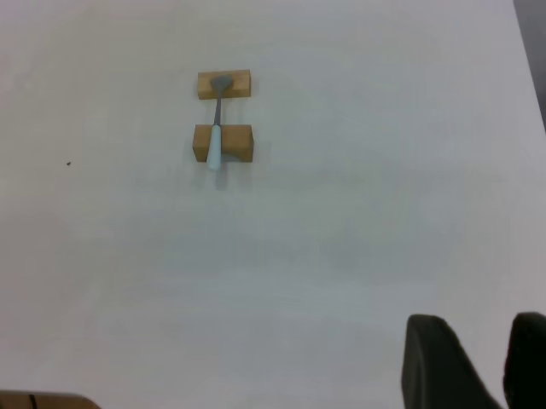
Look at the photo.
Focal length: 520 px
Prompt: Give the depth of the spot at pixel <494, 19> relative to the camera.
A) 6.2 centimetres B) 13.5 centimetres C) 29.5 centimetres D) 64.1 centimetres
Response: D

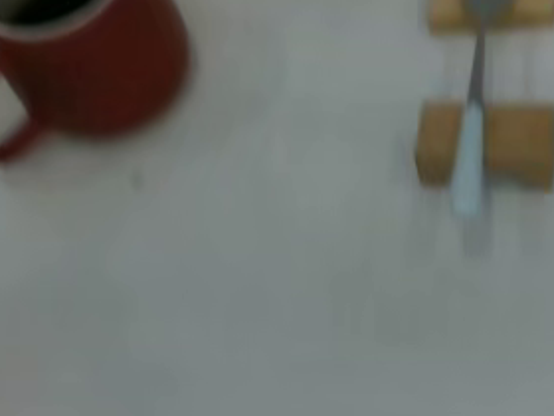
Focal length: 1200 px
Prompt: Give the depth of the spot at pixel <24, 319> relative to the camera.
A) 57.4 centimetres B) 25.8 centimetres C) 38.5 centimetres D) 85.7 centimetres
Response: A

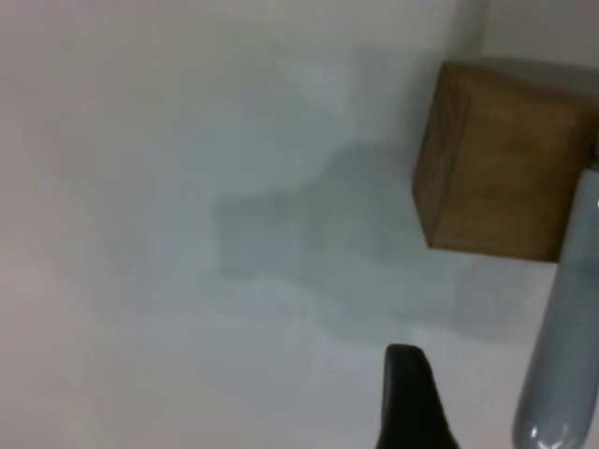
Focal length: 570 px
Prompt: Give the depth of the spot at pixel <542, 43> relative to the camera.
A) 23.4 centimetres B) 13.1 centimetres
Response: B

